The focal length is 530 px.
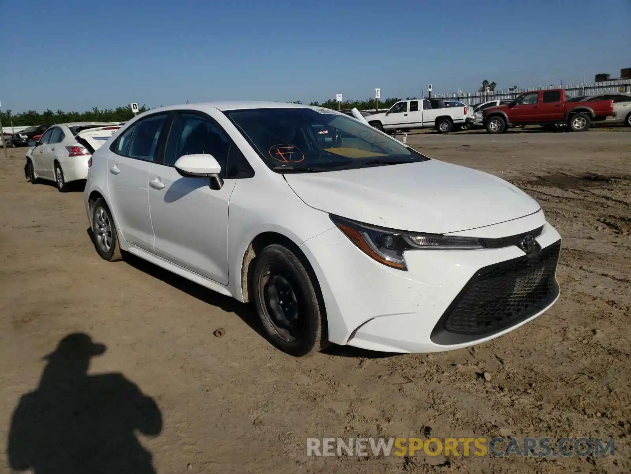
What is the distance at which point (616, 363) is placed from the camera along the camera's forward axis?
10.5 feet

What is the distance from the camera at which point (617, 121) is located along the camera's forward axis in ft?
74.1

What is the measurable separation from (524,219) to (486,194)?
271 millimetres

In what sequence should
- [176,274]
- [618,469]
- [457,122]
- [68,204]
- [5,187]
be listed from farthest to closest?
[457,122], [5,187], [68,204], [176,274], [618,469]

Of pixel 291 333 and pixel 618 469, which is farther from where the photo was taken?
pixel 291 333

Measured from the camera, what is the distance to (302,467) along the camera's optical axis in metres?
2.47

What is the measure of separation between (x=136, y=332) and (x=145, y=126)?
2006 mm

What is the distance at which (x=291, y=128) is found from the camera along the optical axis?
405 centimetres

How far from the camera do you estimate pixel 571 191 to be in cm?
831

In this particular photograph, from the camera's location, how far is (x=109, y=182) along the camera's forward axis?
5141mm

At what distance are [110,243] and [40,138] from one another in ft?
28.4

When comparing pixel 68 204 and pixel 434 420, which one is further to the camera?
pixel 68 204

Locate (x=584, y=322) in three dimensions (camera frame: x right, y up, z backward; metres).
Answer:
(1.92, -0.61, -3.78)

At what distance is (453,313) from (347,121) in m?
2.31

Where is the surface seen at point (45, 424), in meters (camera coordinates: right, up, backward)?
(-1.43, -1.00, -2.81)

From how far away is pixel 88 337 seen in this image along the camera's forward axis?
3.84 meters

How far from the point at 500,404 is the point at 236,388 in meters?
1.50

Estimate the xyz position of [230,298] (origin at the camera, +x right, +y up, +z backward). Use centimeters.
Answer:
(-73, -53, -457)

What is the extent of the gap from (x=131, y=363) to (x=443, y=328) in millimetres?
2013

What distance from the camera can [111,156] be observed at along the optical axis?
17.2ft

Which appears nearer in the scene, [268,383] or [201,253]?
[268,383]

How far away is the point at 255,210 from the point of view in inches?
134

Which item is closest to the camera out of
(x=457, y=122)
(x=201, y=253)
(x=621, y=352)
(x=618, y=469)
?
(x=618, y=469)
